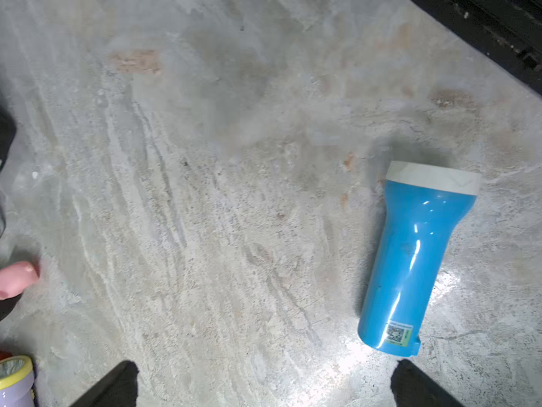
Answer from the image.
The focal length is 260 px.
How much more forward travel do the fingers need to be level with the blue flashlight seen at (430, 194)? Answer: 74mm
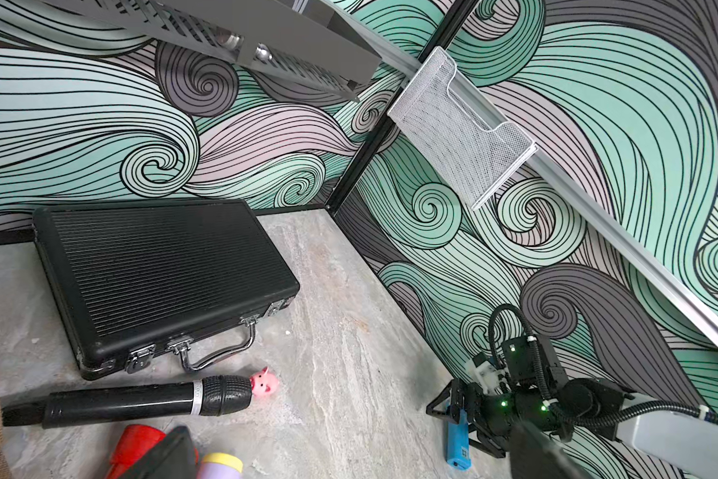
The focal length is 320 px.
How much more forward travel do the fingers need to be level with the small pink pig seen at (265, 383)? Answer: 253mm
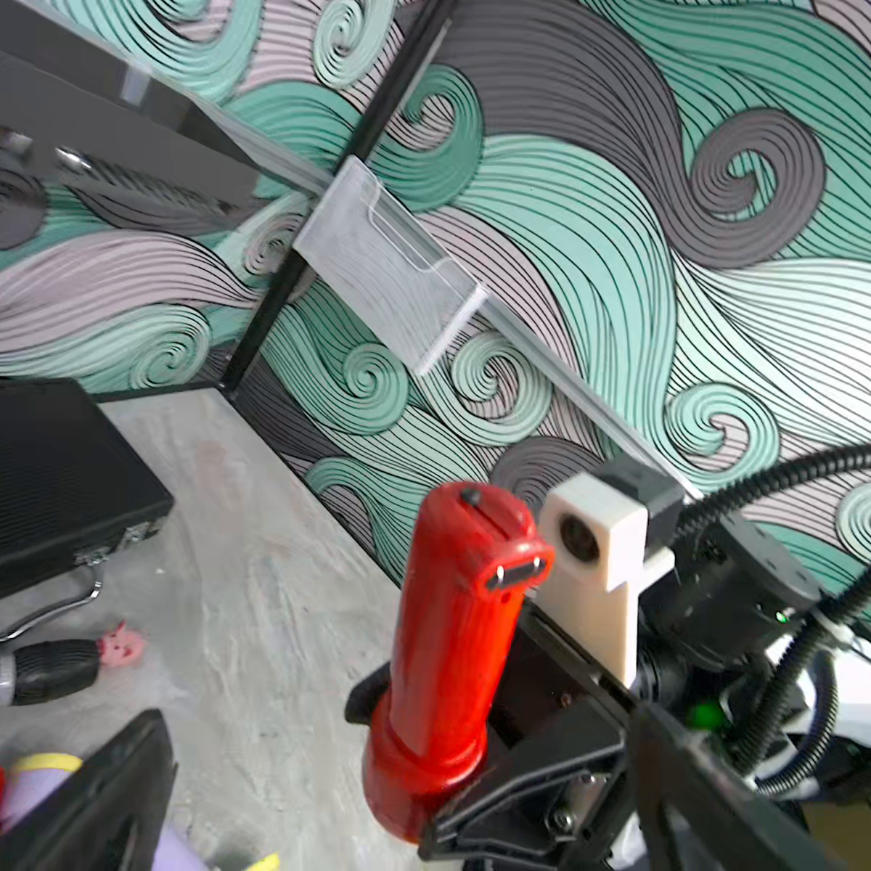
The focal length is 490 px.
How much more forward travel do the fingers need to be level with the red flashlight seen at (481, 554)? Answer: 39mm
